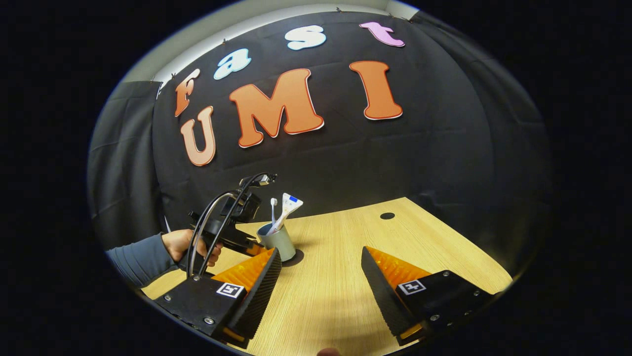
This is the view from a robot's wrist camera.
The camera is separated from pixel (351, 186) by 61.9 centimetres.
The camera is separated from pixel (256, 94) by 52.1 centimetres.
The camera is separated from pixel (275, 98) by 52.3 centimetres.
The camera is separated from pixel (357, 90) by 48.4 centimetres.
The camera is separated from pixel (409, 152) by 54.2 centimetres.
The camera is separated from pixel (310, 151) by 58.6 centimetres.
